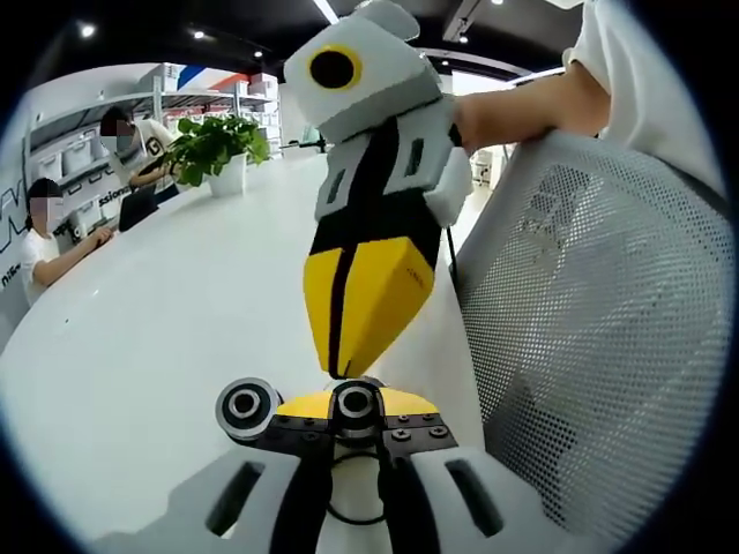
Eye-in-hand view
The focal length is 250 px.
Is the spot at x=522, y=132 nearer to the camera than the spot at x=410, y=112, or the other way round?
spot at x=410, y=112
Which is further off, the spot at x=385, y=414 or the spot at x=500, y=242?
spot at x=500, y=242
Along the camera's optical axis, how much farther is the spot at x=323, y=210 than the spot at x=327, y=287? Give it in centimetres. Leave out the unit.
2.7
Estimate the true distance between the spot at x=385, y=414 and the spot at x=521, y=405. Give it in centimetres. Leave out the unit.
10.7
distance from camera to the spot at x=521, y=405? Give it in centimetres. Leave out the unit.
12.3
How far off is the spot at x=500, y=242 from the spot at x=410, y=112? Give it in centimetres. Leave out the unit.
15.6
